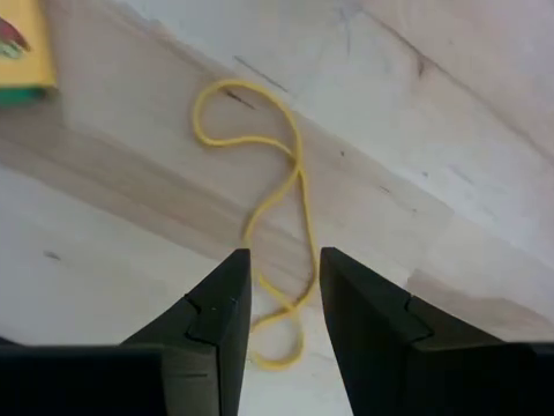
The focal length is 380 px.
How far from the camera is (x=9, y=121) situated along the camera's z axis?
0.133 meters

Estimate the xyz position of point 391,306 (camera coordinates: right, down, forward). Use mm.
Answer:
(21, 18, 70)

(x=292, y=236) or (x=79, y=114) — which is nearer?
(x=79, y=114)

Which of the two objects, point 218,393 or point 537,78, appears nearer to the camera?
point 218,393

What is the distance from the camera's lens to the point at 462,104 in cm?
16.1

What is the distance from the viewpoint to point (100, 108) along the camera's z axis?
0.452ft

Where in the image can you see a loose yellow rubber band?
(298, 168)

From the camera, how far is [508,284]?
0.189 metres

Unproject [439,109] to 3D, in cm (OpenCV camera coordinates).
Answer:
(6.8, -4.1, 16.0)

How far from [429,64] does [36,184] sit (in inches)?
6.45

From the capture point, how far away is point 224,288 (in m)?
0.079

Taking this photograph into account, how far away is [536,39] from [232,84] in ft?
0.417

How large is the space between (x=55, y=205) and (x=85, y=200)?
0.039ft

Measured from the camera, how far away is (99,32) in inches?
5.17

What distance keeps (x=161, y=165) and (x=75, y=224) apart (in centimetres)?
4.2

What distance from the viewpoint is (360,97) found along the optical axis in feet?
0.502

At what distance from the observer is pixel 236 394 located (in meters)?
0.080
